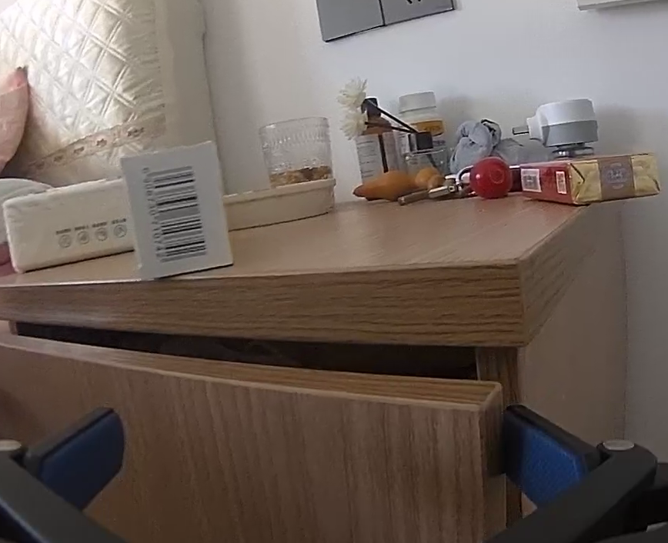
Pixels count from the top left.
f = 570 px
Q1. Compute the norm of the vector from the red ball near [490, 178] to the red-gold pack near [590, 178]. I need it in mm.
A1. 125 mm

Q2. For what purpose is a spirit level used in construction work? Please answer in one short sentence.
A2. A spirit level is used to check whether a surface is horizontal or vertical.

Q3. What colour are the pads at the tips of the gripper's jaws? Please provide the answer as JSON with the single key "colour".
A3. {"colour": "blue"}

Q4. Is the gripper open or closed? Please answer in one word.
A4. Open

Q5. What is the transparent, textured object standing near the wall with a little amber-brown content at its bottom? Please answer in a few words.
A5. A clear drinking glass

